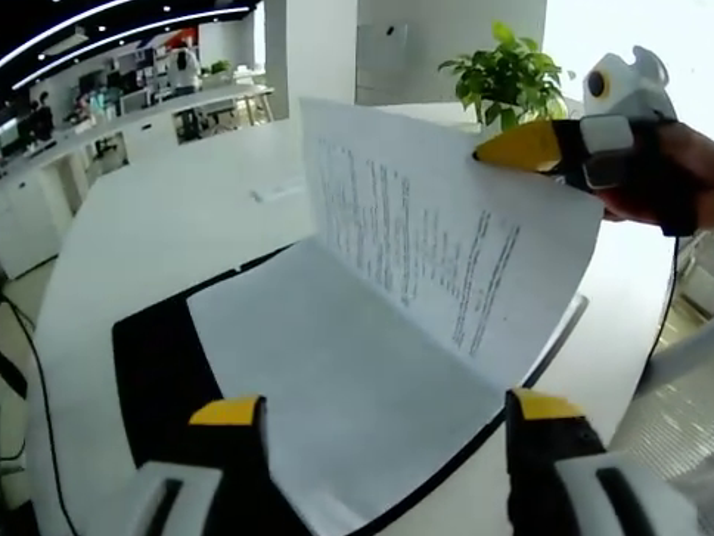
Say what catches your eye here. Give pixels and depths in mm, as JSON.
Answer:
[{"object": "lifted page", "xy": [453, 248], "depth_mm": 213}]

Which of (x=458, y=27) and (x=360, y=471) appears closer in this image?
(x=360, y=471)

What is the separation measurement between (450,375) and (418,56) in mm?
3312

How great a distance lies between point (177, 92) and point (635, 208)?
4779 mm

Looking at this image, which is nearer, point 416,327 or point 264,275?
point 416,327

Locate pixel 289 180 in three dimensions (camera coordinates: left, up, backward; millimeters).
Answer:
(130, 164, -569)

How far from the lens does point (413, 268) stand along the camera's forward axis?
0.258 meters

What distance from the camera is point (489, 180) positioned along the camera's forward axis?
16.9cm

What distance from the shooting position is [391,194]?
240 millimetres

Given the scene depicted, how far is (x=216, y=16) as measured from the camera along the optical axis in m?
4.530

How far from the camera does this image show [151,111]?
6.315 ft

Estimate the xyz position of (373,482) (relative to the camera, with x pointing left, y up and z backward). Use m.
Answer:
(-0.008, -0.150, -0.181)

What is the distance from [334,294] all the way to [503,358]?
0.178 m

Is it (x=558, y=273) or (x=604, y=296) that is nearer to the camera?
(x=558, y=273)

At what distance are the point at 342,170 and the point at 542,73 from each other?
2.535 feet

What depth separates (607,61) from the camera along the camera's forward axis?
0.442 ft

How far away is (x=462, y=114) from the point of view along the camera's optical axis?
3.666 feet

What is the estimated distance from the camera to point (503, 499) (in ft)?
0.519
